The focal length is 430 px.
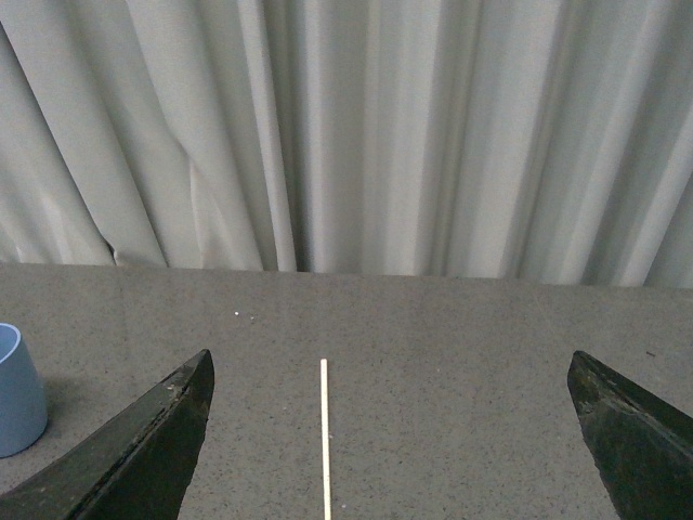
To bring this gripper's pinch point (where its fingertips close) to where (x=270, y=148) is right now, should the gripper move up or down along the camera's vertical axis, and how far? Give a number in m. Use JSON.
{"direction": "up", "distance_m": 0.174}

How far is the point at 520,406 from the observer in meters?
0.444

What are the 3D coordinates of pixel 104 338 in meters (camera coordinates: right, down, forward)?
(-0.302, 0.091, 0.533)

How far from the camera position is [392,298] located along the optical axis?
614 millimetres

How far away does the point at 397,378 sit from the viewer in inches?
18.84

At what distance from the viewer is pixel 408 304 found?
602 mm

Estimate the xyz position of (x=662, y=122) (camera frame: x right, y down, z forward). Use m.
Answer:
(0.414, -0.187, 0.561)

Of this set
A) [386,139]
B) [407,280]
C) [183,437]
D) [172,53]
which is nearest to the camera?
[183,437]

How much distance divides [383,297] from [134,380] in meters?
0.331

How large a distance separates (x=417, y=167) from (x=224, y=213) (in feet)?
0.929

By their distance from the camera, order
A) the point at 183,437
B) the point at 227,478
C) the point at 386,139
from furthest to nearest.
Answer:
the point at 386,139, the point at 227,478, the point at 183,437

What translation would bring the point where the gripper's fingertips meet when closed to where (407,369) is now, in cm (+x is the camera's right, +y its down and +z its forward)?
(6.1, 9.7, 39.0)

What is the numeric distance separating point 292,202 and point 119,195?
243 mm

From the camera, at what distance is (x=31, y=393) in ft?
1.276

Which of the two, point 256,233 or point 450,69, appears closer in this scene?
point 450,69

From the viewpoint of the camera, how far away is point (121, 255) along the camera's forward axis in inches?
26.25

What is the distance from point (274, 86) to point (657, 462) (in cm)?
55.9

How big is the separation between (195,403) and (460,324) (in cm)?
51.1

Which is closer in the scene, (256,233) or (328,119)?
(328,119)

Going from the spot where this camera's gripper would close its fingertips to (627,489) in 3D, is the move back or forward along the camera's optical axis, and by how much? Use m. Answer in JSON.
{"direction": "back", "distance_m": 0.019}

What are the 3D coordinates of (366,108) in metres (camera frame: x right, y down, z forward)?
(0.027, -0.214, 0.588)

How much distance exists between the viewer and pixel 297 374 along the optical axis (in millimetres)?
482

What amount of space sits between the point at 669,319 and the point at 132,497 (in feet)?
2.281

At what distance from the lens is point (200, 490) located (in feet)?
1.199

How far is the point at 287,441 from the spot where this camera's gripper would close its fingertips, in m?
0.345

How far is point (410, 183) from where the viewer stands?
0.605 m

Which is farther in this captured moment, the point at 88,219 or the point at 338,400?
the point at 88,219
